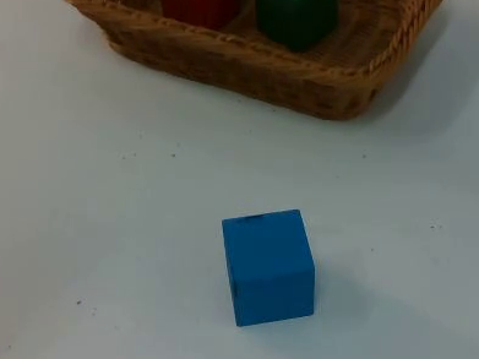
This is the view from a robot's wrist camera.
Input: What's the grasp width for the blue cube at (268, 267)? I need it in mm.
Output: 50 mm
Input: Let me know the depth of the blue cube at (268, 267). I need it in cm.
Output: 43.5 cm
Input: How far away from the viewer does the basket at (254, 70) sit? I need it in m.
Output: 0.574 m
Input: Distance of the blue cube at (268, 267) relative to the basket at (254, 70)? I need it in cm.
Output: 20.2 cm
